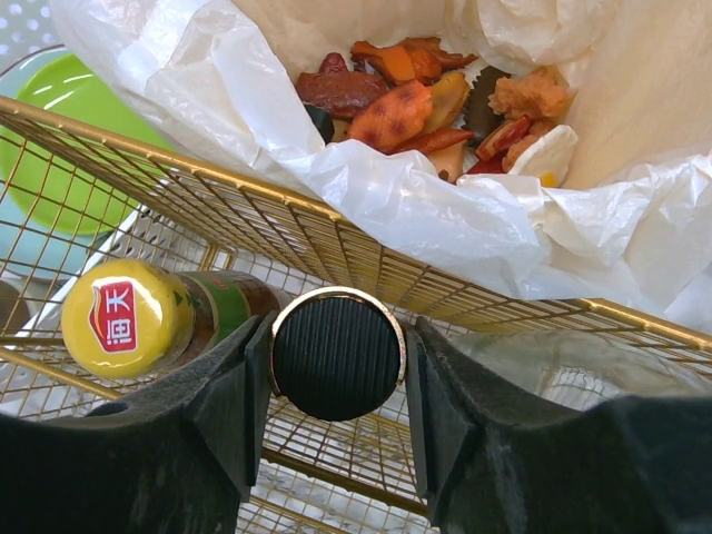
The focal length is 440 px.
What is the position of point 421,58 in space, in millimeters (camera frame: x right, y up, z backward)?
(48, 165, -337)

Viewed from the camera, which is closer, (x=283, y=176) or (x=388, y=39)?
(x=283, y=176)

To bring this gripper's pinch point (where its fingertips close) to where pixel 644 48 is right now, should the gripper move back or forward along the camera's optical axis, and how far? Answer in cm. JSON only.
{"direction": "forward", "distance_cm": 5.8}

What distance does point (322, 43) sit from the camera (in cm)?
33.3

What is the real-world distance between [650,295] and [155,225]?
289 millimetres

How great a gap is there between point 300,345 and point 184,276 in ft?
0.173

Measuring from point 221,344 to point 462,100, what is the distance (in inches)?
11.64

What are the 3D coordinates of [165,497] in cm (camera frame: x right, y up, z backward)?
(-3.0, -3.5, -6.6)

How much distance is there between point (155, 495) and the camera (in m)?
0.063

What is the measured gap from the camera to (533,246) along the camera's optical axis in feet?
0.294

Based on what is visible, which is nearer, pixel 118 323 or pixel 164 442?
pixel 164 442

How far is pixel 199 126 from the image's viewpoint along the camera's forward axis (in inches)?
4.00

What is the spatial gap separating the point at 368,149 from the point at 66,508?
3.19 inches

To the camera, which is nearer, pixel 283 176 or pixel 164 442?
pixel 164 442

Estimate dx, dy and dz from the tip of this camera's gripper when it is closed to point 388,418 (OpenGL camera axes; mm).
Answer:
(28, -93, -180)

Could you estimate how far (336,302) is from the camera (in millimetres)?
126

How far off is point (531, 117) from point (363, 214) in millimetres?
255

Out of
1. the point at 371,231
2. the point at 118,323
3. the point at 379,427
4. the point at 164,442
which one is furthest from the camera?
the point at 379,427

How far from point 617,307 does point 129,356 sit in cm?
12.4

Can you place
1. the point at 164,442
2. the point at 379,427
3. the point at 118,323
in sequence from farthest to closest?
the point at 379,427
the point at 118,323
the point at 164,442

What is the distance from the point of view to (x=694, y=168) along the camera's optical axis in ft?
0.318

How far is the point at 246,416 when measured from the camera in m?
0.111

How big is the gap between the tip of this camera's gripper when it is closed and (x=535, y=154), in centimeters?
15.0

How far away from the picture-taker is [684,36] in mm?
184

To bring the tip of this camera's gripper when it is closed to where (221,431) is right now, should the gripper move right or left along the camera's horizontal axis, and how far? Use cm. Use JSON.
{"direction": "left", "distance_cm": 2.3}

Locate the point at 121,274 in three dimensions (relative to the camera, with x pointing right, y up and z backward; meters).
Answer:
(-0.064, -0.001, -0.117)

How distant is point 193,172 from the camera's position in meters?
0.112
